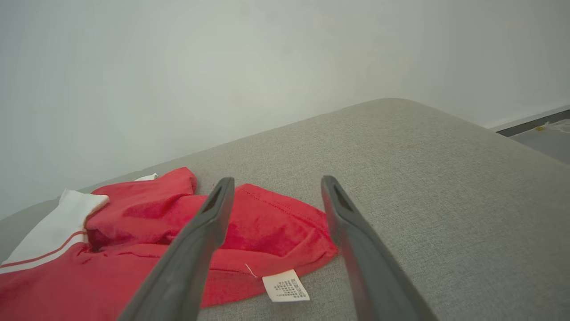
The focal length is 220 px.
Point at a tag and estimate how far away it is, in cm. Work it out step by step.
Location: (285, 286)
Edge pixels: (267, 293), (302, 284)
Apparent size = √((302 - 267)² + (293 - 284)²) = 36 px
Real size ≈ 2.8 cm
Depth = focal length × real size / apparent size = 220 × 2.8 / 36 = 17.1 cm
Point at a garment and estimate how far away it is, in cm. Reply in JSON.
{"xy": [267, 227], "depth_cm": 20.7}
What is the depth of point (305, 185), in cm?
27.1
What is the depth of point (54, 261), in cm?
21.5
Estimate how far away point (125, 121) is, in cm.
58.9
